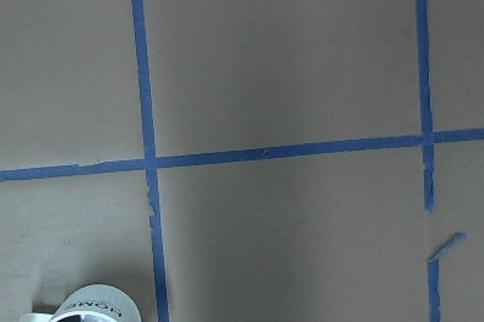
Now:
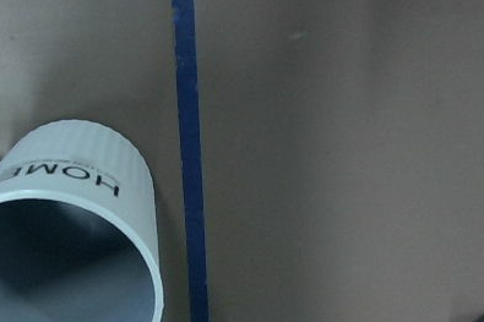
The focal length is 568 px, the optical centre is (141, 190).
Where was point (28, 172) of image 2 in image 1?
[80, 305]
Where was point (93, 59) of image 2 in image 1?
[110, 253]
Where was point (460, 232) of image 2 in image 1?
out of view
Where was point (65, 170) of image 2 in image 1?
[96, 304]
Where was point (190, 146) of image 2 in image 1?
[161, 299]
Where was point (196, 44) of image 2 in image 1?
[162, 245]
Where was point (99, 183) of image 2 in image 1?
[112, 310]
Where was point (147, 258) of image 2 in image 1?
out of view
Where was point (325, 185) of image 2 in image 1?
[237, 321]
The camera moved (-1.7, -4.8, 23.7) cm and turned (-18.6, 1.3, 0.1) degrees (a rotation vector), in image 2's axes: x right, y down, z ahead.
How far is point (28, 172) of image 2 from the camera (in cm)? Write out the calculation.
Match in image 1: (80, 305)
Lens distortion: small
With the camera's turn undone = (80, 305) rotated by (18.6, -1.3, -0.1) degrees = (68, 119)
Shift in y = 119 - 172 = -53 px
Pixels from centre = 119 - 190 = -71 px
Depth = (focal length · move down - pixels from centre · move ahead) / shift = (568 · (-4.8) - (-71) · 23.7) / (-53) = (-2726.4 - (-1682.7)) / (-53) = -1043.7 / (-53) = 19.7 cm
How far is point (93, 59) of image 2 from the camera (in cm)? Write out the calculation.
Match in image 1: (110, 253)
Lens distortion: small
With the camera's turn undone = (110, 253) rotated by (18.6, -1.3, -0.1) degrees = (96, 66)
Shift in y = 66 - 59 = 7 px, too small to triangulate
Estimated depth ≈ 25.8 cm
